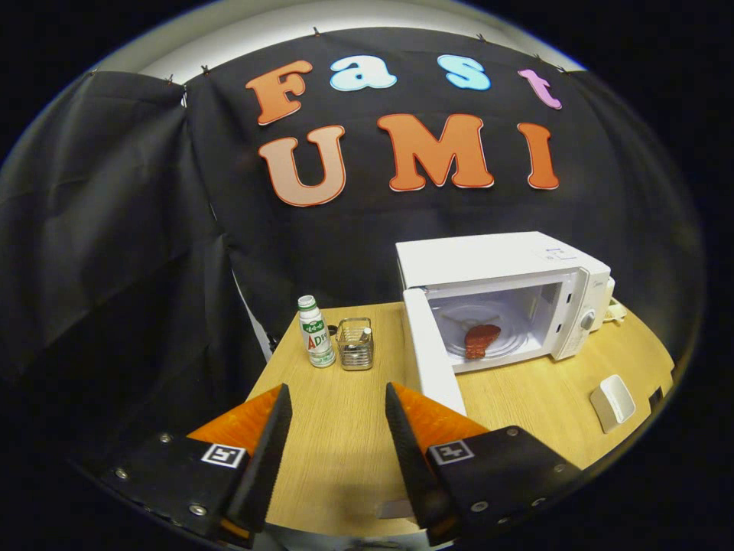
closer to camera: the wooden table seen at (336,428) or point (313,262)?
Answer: the wooden table seen at (336,428)
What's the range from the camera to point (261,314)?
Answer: about 0.973 m
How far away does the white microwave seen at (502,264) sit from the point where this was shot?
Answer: about 0.403 m
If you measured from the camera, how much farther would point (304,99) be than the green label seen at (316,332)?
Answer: about 0.134 m
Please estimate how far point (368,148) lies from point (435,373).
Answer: about 0.768 m
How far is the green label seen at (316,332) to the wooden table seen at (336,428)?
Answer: about 0.233 m
